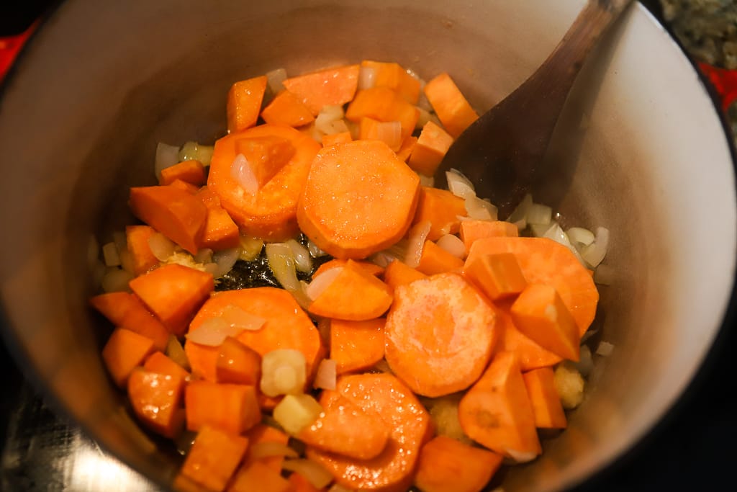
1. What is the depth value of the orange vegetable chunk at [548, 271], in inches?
roughly 13.6in
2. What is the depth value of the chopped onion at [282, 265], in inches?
roughly 14.3in
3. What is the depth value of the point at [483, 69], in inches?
roughly 15.4in
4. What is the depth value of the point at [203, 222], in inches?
roughly 13.9in
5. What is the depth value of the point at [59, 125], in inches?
roughly 12.3in
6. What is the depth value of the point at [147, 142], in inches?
roughly 14.6in
